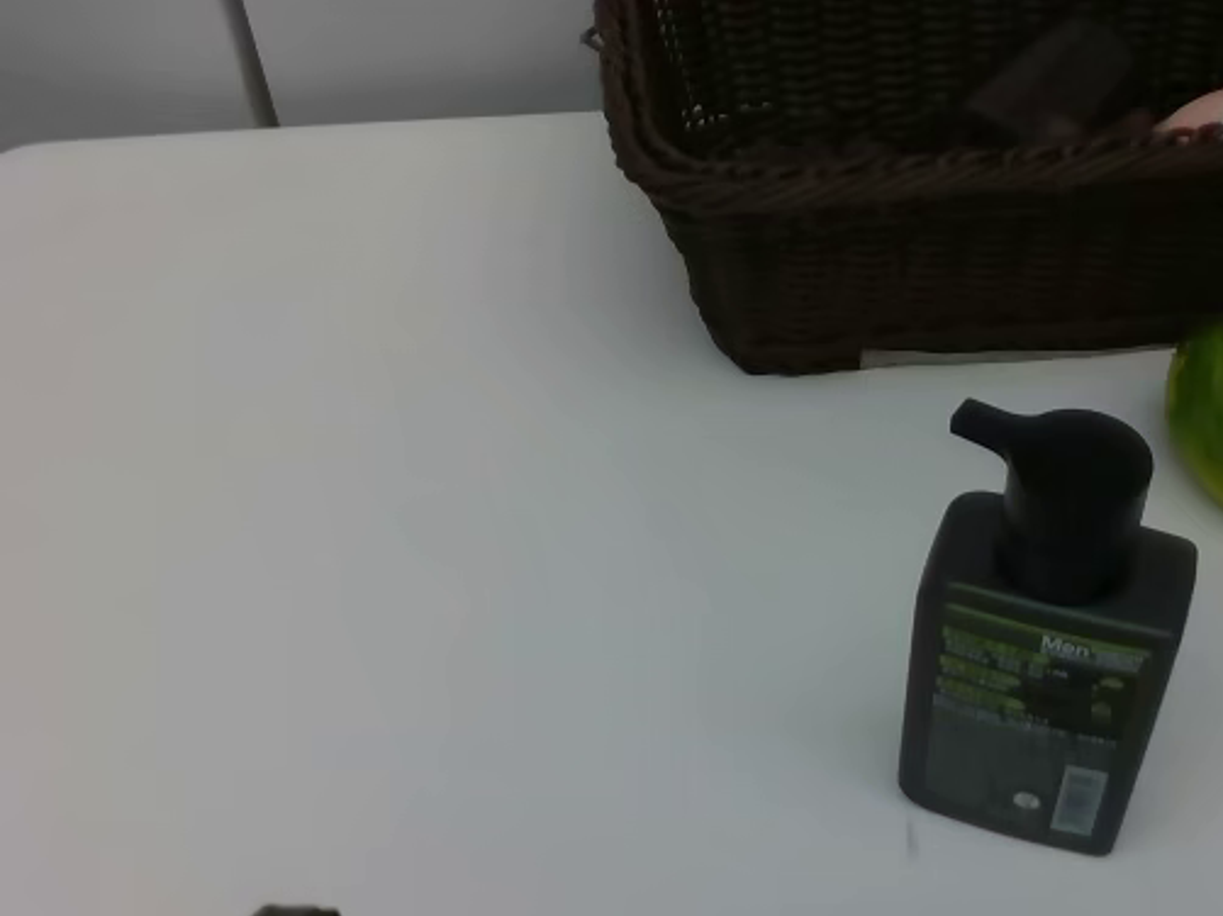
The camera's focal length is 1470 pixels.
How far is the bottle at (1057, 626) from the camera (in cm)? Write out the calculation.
True size ≈ 6.1 cm
Edge pixels: (920, 600), (1178, 649)
Size in pixels = √((1178 − 920)² + (649 − 600)²) = 263 px
Distance = focal length × true size / size in pixels = 1470 × 6.1 / 263 = 34.1 cm
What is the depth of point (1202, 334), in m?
0.50
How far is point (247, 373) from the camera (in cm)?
53.5
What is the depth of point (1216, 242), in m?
0.50
